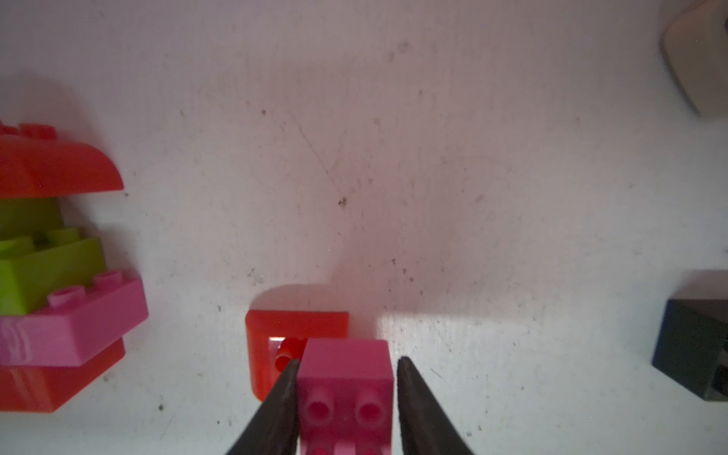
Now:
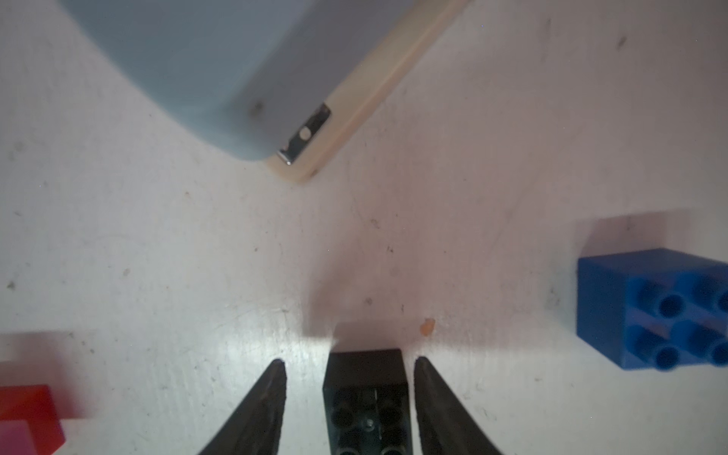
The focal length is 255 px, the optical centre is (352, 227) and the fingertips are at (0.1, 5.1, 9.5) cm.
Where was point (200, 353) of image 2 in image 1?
[530, 290]
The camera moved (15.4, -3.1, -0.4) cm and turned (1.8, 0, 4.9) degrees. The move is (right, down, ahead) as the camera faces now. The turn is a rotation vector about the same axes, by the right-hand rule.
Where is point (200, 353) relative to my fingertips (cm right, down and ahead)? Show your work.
Match in image 1: (530, 290)
Lens distortion: small
Corrected for the turn = (530, 290) rotated by (-1.8, 0, -4.9) degrees = (536, 283)
Disparity in x = 536 - 200 = 336 px
Pixels from centre = 536 - 352 = 184 px
Depth = (focal length × move right - pixels from centre × move ahead) / disparity = (255 × 15.4 - 184 × (-0.4)) / 336 = (3927 - (-73.6)) / 336 = 4000.6 / 336 = 11.9 cm
Right of the camera ≈ -7.1 cm
Down from the camera ≈ 5.5 cm
From the fingertips = (right, down, depth) - fingertips = (-7.1, 5.5, 11.9) - (0.1, 5.1, 9.5) = (-7.2, 0.4, 2.4) cm
Between the fingers? no
